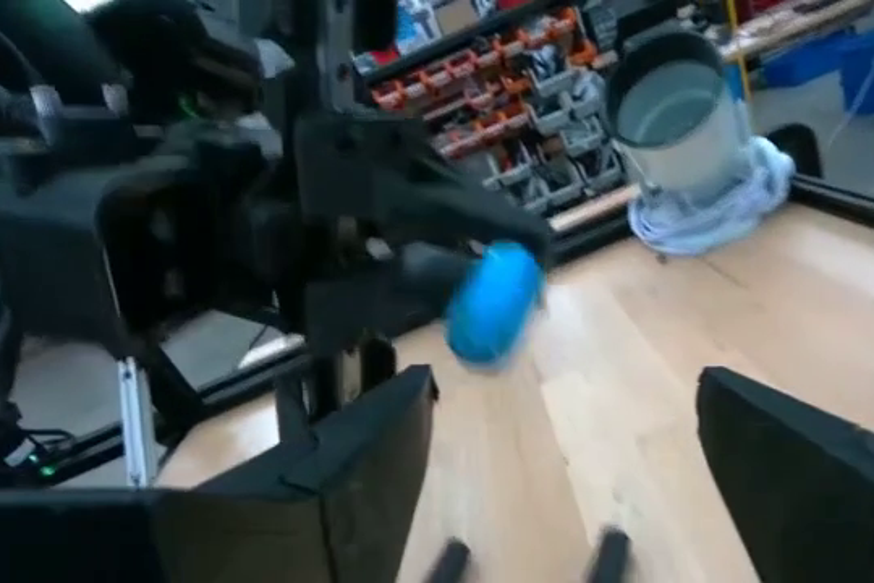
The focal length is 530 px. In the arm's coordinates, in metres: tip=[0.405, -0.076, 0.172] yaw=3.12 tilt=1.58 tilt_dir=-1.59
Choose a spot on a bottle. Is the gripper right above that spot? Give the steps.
Bottle: at (494, 303)
Spot straight below the gripper: below the image
Gap right in the image ≈ -0.010 m
Gap up in the image ≈ 0.022 m
Image right, in the arm's axes = (cos(yaw), sin(yaw)) = (cos(3.12), sin(3.12)) = (-1.000, 0.022)
Image up, in the arm's axes = (-sin(yaw), cos(yaw)) = (-0.022, -1.000)
Move = gap right × image right + gap up × image up = -0.010 × (-1.000, 0.022) + 0.022 × (-0.022, -1.000) = (0.010, -0.022) m
Target = tip + move = (0.405, -0.076) + (0.010, -0.022) = (0.415, -0.098) m
Distance to move = √(0.010² + (-0.022)²) = 0.024 m
Lined up (within 0.02 m)? 0.024 ≥ 0.02, so no
